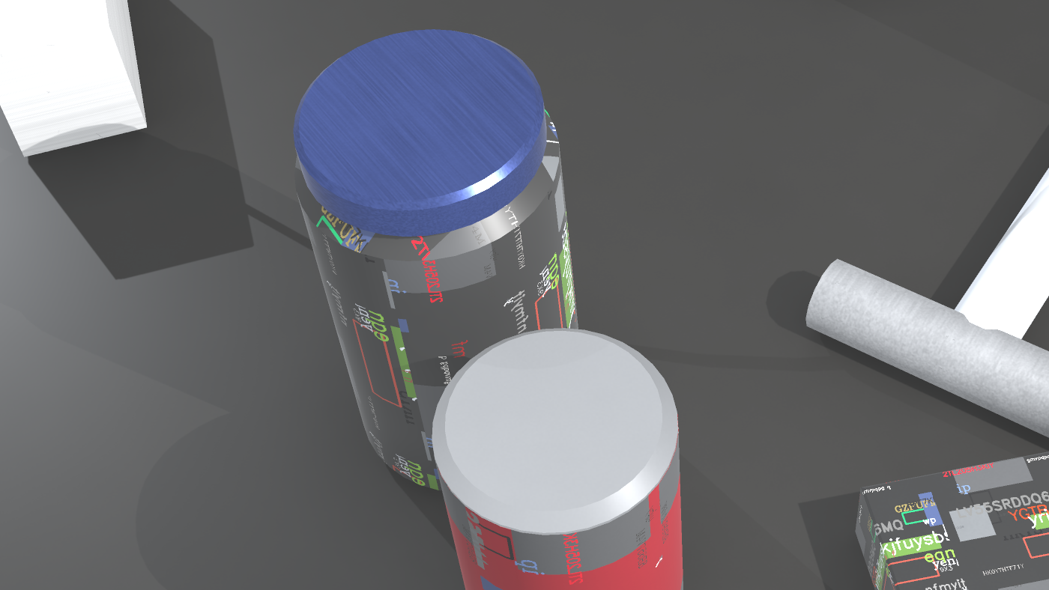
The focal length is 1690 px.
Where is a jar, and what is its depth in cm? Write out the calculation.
Pixel: (430, 220)
Endpoints: (325, 288), (567, 219)
Apparent size = √((567 - 325)² + (288 - 219)²) = 252 px
Real size ≈ 7.6 cm
Depth = focal length · real size / apparent size = 1690 · 7.6 / 252 = 51.0 cm
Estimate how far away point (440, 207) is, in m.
0.465
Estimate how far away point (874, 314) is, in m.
0.582
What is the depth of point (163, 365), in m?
0.626
